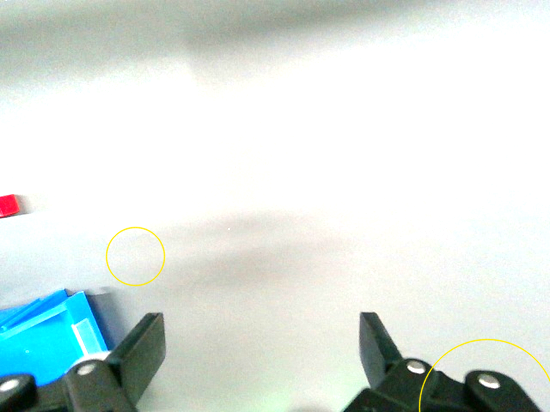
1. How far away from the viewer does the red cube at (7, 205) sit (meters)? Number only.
0.616
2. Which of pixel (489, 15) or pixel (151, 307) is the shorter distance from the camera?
pixel (489, 15)
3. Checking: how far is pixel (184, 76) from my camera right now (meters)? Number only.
0.546
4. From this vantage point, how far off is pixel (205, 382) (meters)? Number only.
0.706
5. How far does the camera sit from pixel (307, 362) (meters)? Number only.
0.671
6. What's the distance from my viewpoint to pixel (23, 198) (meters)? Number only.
0.628
